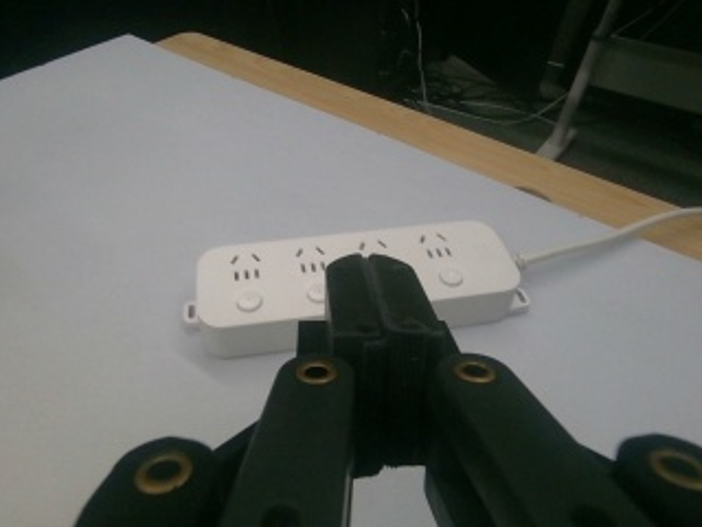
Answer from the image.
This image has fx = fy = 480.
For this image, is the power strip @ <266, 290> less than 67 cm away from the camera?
yes
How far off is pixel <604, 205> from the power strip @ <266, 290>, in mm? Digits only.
339
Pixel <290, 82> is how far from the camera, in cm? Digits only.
59.5
